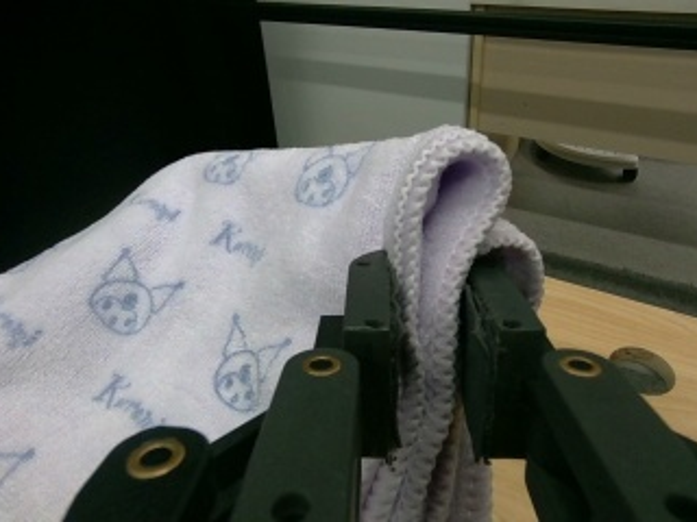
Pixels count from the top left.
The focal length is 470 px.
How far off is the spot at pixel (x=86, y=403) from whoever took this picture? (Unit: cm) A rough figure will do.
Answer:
13 centimetres
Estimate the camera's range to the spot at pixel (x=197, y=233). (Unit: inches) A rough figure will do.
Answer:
6 inches
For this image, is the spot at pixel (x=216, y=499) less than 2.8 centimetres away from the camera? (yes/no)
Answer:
no
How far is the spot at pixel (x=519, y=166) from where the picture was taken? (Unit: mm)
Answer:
1795 millimetres
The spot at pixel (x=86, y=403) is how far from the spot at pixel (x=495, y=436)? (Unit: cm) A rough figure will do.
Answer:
11 centimetres
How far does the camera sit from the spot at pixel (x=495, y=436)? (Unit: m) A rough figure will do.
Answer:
0.08 metres
